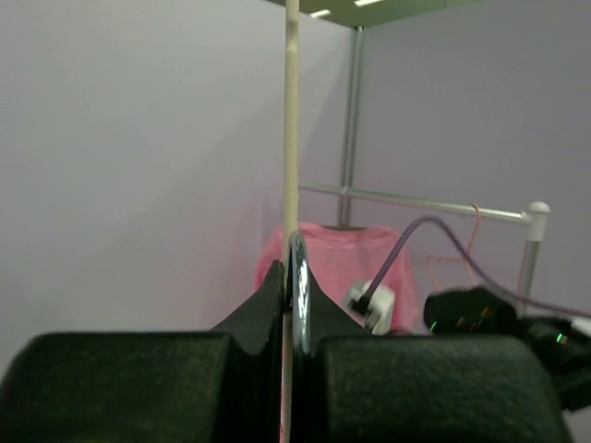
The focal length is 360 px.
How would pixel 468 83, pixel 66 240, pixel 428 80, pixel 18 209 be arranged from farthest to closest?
pixel 428 80 > pixel 468 83 > pixel 66 240 > pixel 18 209

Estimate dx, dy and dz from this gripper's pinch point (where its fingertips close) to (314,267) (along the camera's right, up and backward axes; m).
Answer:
(0.039, -0.070, -0.610)

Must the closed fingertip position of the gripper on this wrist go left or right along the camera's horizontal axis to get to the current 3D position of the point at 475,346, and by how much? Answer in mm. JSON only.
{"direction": "right", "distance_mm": 19}

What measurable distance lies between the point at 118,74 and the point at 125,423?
2.447ft

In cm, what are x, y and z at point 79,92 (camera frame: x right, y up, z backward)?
(-37.3, 22.7, -61.2)

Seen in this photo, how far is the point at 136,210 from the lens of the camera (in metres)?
0.72

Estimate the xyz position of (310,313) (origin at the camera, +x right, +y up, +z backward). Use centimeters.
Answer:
(0.3, -2.2, -9.1)

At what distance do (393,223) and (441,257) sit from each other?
15.8 centimetres

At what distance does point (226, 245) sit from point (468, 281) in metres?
0.60

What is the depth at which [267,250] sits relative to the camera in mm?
716

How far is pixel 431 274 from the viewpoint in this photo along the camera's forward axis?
0.95 meters

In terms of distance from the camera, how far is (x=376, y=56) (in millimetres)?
968

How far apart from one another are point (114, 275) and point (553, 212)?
895mm

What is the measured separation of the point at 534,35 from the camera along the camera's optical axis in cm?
71.0

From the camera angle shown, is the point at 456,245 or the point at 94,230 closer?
the point at 94,230

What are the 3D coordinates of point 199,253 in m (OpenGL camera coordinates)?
(-0.226, -0.066, -0.831)

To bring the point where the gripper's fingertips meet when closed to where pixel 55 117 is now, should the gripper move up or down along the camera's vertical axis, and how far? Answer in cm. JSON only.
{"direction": "up", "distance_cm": 19.9}

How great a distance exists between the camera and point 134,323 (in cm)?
76.1

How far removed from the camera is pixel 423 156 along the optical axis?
914mm

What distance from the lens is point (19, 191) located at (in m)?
0.58

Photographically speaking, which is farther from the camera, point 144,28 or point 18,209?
point 144,28

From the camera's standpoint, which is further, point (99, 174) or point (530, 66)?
point (530, 66)

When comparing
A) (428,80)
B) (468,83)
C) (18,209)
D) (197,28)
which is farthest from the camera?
(428,80)

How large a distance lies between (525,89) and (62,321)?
1020 millimetres

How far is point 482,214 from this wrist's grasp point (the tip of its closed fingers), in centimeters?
58.1

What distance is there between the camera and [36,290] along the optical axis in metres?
0.63

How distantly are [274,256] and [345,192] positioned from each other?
20.9 centimetres
